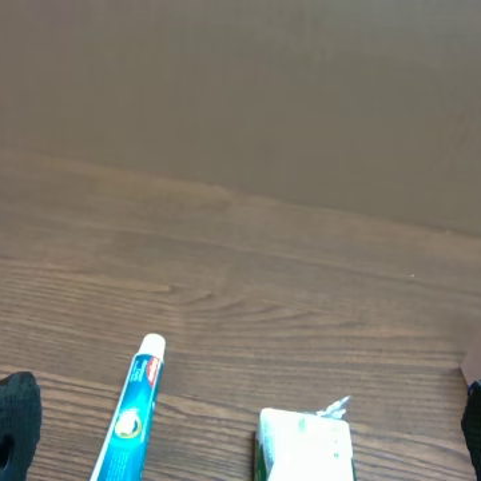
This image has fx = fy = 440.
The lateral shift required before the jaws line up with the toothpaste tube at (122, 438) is 7.5 cm left.
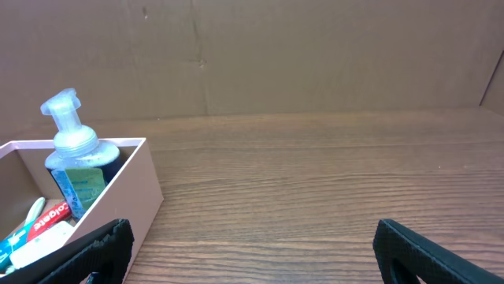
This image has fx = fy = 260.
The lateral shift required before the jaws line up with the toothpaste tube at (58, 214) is 24.8 cm left.
